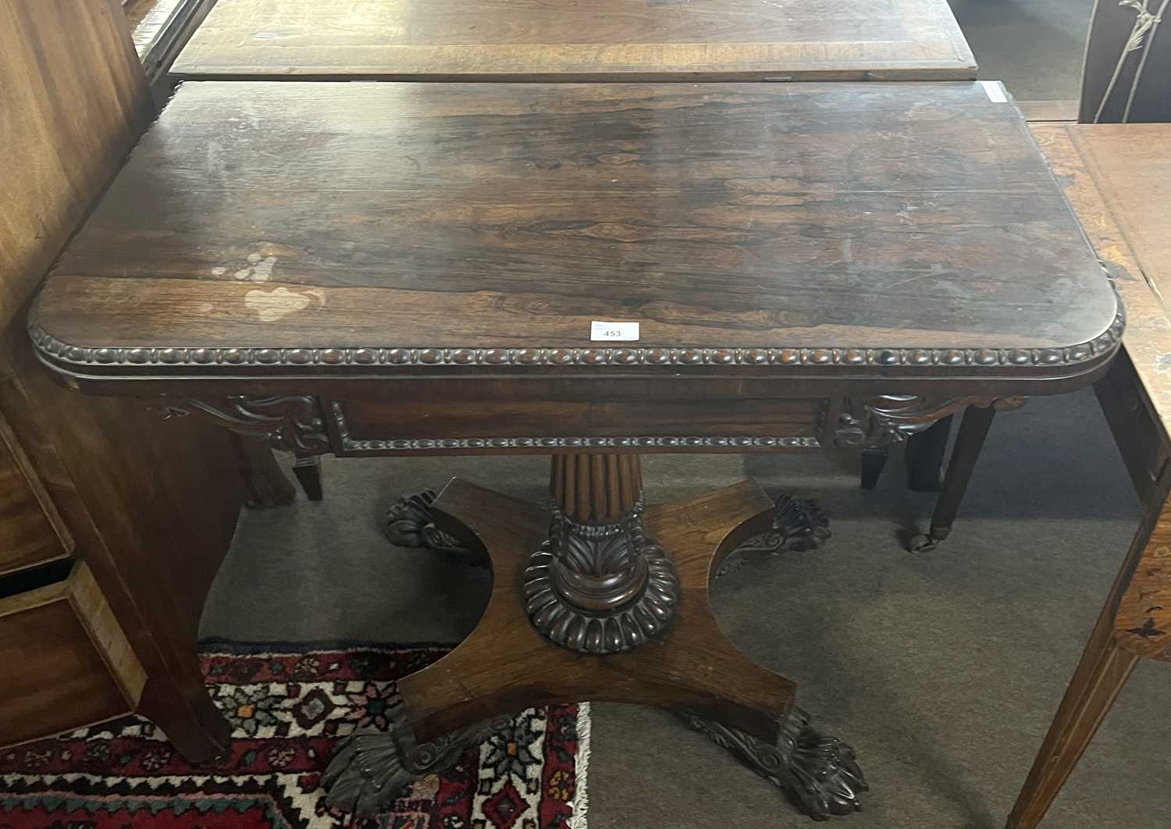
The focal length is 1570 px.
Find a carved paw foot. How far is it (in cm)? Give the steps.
Pixel: (391, 761)
Endpoints: (323, 787), (508, 716)
Apparent size = √((508 - 323)² + (787 - 716)²) = 198 px
Actual size ≈ 20.3 cm
Distance from the camera = focal length × actual size / apparent size = 1570 × 20.3 / 198 = 161.0 cm
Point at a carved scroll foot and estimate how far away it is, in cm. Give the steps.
Pixel: (796, 763)
Endpoints: (686, 716), (866, 791)
Apparent size = √((866 - 686)² + (791 - 716)²) = 195 px
Actual size ≈ 20.0 cm
Distance from the camera = focal length × actual size / apparent size = 1570 × 20.0 / 195 = 161.0 cm
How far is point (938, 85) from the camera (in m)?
1.50
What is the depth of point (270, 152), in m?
1.41
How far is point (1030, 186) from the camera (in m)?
1.34
